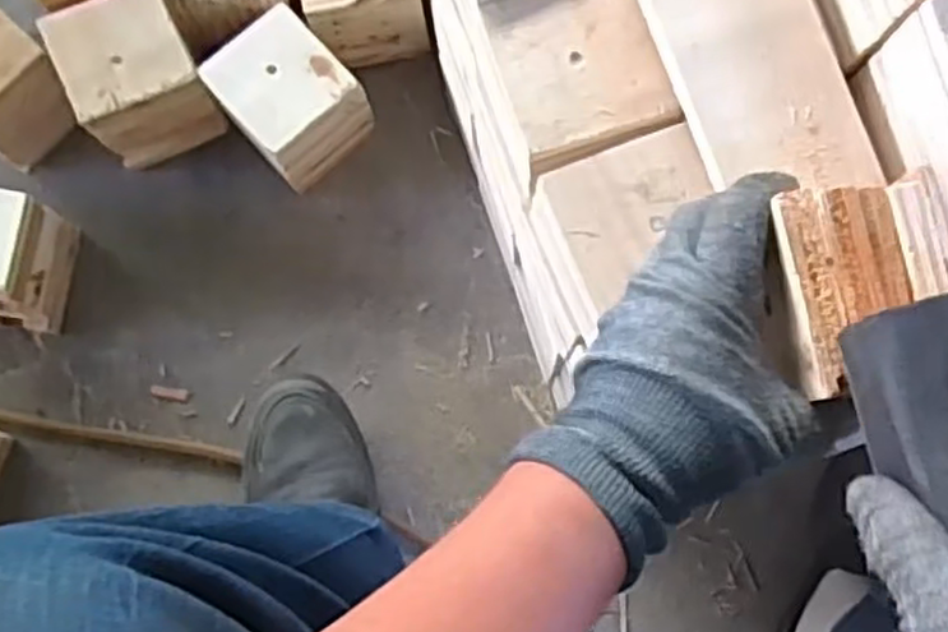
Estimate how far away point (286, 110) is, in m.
0.712
